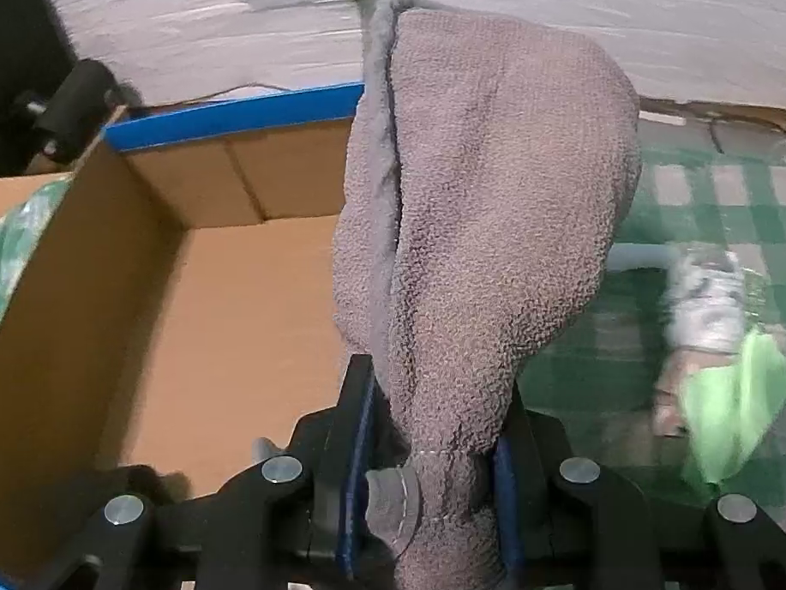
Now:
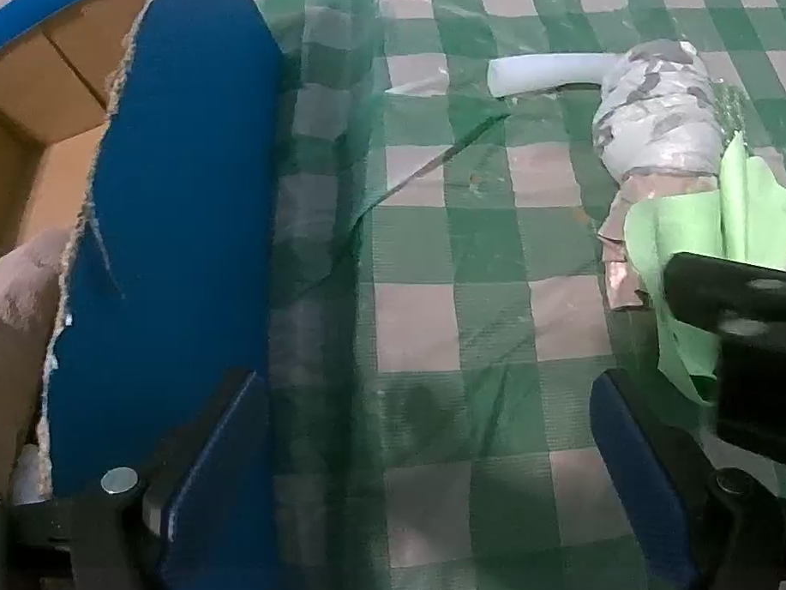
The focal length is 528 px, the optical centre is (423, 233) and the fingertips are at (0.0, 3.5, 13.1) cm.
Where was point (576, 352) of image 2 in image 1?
[629, 462]
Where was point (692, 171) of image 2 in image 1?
[722, 351]
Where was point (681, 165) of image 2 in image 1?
[716, 347]
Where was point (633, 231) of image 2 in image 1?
[684, 397]
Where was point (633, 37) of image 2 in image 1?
[692, 229]
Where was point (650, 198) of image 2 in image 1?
[694, 369]
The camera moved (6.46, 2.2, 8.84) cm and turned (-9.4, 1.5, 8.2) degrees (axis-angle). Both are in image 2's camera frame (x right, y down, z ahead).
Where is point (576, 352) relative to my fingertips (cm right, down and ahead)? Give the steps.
In image 1: (629, 462)
Lens distortion: too large to triangulate
Depth by eye ≈ 19.1 cm
Right of the camera ≈ 5.8 cm
Down from the camera ≈ 4.5 cm
Offset = (right, down, depth) − fingertips = (5.8, 4.5, 19.1) − (0.0, 3.5, 13.1) = (5.8, 1.0, 6.0) cm
If I closed now, would that point be between the fingertips? no
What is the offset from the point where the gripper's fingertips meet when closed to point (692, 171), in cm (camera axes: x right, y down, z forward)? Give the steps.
In image 1: (722, 351)
Lens distortion: too large to triangulate
Depth by eye ≈ 17.4 cm
Right of the camera ≈ 9.8 cm
Down from the camera ≈ -2.3 cm
Offset = (right, down, depth) − fingertips = (9.8, -2.3, 17.4) − (0.0, 3.5, 13.1) = (9.8, -5.8, 4.3) cm
If I closed now, would that point be between the fingertips? no
